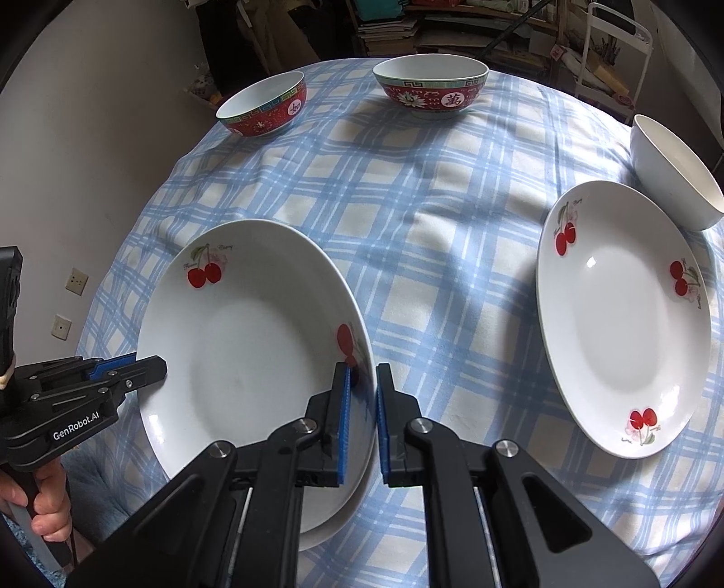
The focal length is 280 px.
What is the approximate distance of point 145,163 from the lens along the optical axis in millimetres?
746

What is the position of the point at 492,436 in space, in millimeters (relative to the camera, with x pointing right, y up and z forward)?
(74, -76, 131)

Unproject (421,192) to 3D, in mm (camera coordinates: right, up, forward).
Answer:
(42, 76, 183)

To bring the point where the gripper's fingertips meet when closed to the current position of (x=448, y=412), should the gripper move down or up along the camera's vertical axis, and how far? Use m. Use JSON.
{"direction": "down", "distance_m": 0.027}

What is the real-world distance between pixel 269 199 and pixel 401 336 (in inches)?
6.25

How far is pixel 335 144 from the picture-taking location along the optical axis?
0.230 metres

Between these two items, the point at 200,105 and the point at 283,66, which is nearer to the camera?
the point at 283,66

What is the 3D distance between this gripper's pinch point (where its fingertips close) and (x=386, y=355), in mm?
33

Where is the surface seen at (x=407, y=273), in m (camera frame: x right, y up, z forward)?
(0.029, 0.017, 0.168)

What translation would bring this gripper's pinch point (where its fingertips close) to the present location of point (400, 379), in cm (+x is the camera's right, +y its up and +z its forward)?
(2.1, -0.8, 2.4)

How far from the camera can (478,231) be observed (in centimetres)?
16.5

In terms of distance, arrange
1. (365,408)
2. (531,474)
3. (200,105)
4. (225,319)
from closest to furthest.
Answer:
(531,474)
(365,408)
(225,319)
(200,105)

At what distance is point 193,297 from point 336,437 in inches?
6.15

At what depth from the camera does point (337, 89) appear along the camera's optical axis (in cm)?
28.0

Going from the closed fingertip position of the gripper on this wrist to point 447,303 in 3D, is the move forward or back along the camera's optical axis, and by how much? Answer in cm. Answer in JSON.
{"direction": "forward", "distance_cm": 2.9}

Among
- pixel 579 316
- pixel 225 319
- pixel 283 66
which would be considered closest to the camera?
pixel 579 316

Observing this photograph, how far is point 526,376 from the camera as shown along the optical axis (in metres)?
0.135

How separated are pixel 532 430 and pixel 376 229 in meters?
0.161

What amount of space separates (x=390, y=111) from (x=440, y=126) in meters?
0.063

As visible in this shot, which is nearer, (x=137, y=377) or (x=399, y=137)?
(x=137, y=377)

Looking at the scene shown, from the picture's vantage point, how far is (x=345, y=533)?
123 millimetres

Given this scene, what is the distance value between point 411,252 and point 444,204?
0.139ft

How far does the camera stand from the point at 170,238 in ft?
0.788

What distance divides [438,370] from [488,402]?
3.5cm

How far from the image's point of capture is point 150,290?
0.233 metres

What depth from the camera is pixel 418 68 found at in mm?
225

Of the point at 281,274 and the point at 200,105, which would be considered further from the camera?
the point at 200,105
